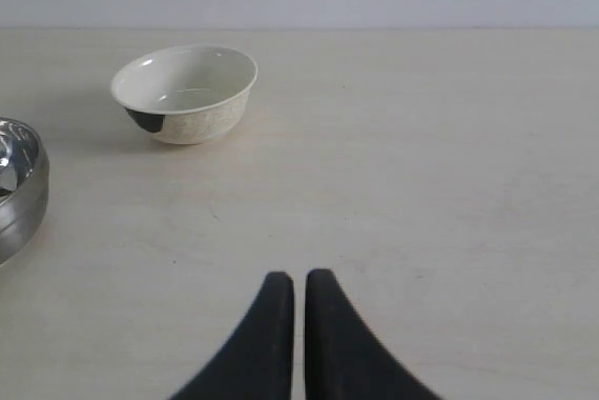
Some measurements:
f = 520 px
Give me the width of the white bowl, please. (Unit: centimetres) Return JSON.
Answer: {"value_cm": 11.2}
distance from camera to the white bowl in centimetres? Return JSON.
Answer: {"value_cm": 50.2}
